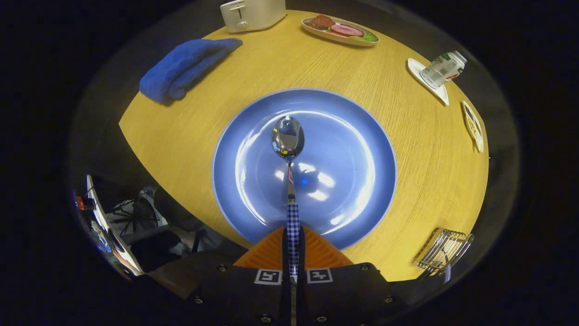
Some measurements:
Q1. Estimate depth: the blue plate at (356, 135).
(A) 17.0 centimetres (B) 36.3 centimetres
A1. A

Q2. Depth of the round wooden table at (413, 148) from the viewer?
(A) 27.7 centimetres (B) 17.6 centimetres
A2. B

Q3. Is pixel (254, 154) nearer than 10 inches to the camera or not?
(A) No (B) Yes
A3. B

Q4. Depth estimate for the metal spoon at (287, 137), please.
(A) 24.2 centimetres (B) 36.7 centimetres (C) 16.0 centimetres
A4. C

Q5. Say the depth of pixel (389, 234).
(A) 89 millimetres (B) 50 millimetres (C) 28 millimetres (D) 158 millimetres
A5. D

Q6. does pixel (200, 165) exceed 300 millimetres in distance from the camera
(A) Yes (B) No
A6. B

